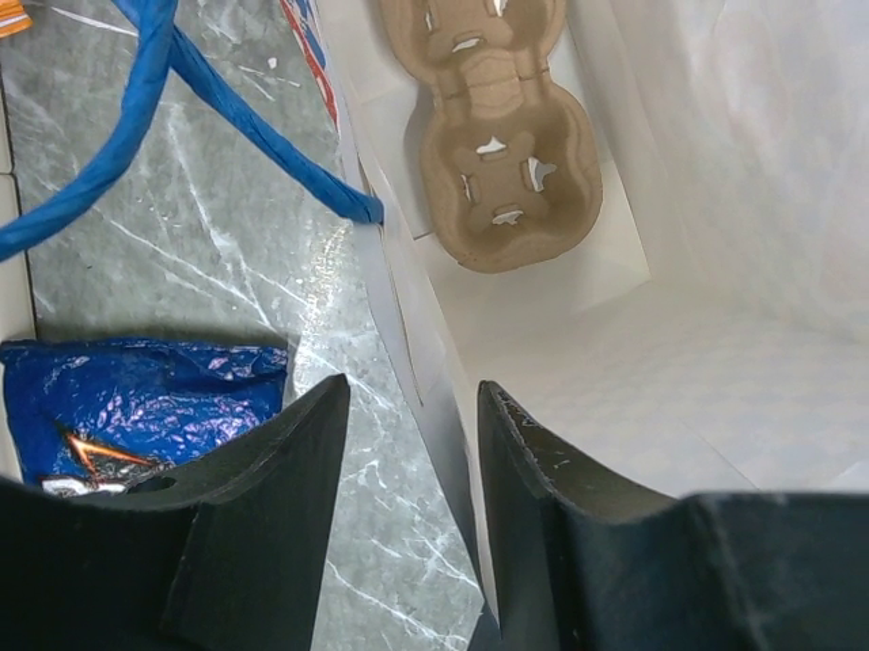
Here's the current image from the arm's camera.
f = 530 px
In the left-right direction, the crinkled blue snack packet at column 135, row 393 is displaced from the claw by 7 inches left.
Only counting the approach direction, the brown moulded cardboard cup carrier at column 497, row 134 is forward of the fingertip plane by 8 inches.
Measured against the claw, the brown moulded cardboard cup carrier at column 497, row 134 lies right.
